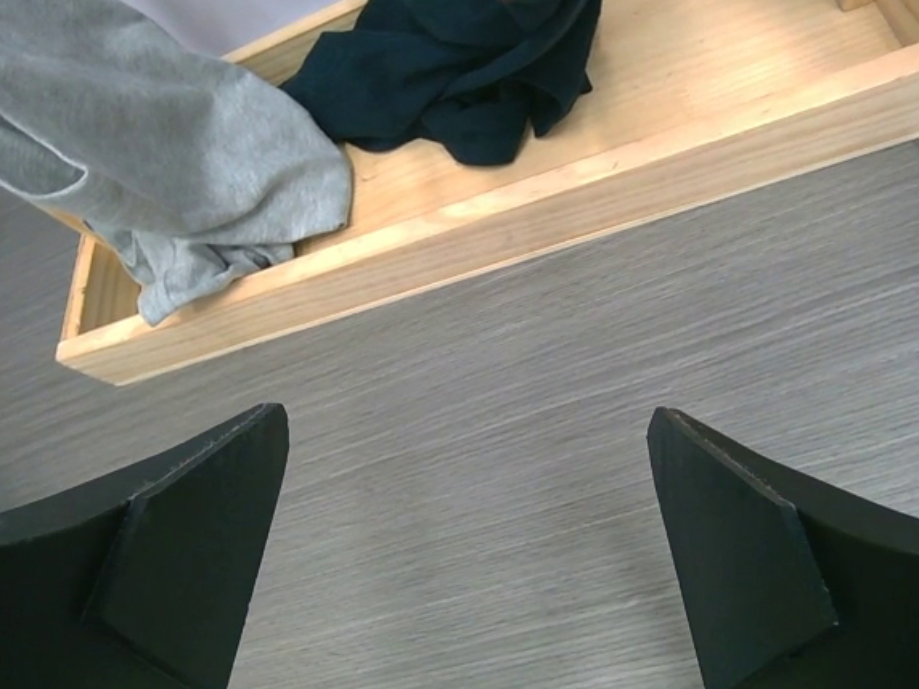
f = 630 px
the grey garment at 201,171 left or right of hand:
left
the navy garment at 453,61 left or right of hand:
left
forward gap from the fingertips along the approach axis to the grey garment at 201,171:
25.1 centimeters
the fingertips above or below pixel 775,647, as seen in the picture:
above
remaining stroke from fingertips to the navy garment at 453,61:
27.8 centimeters
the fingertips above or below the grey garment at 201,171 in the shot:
below
